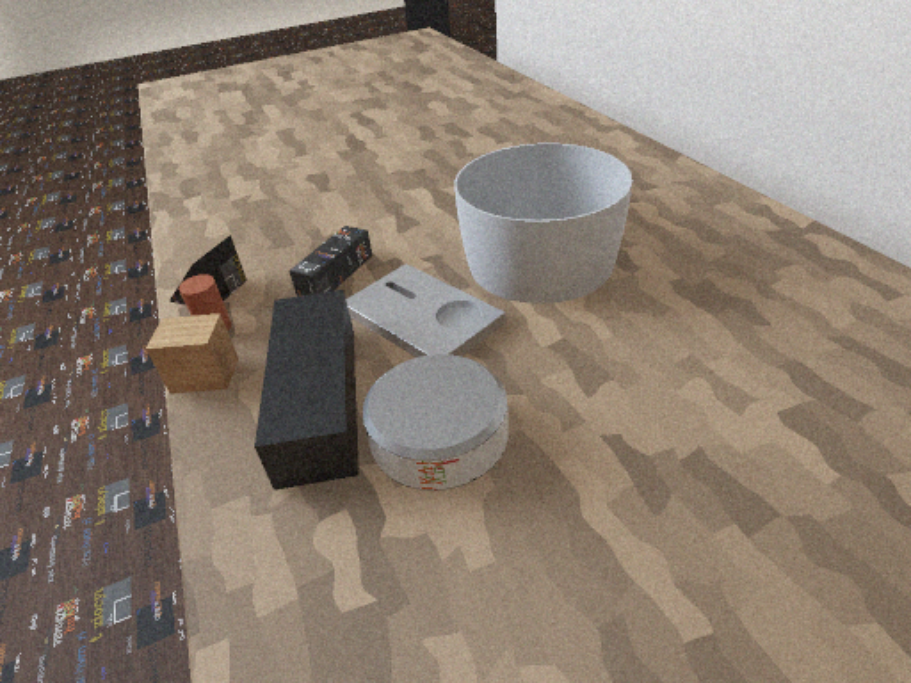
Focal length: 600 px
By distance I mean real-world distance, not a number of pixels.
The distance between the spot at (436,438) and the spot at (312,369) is 98mm.
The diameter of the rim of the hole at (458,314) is 35mm.
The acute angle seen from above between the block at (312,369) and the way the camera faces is 5°.
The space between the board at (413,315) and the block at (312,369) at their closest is 9mm.
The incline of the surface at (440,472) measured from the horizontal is 90°.
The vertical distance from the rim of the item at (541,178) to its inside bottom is 69mm.
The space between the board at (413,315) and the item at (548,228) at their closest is 21mm.
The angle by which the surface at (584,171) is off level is 87°.
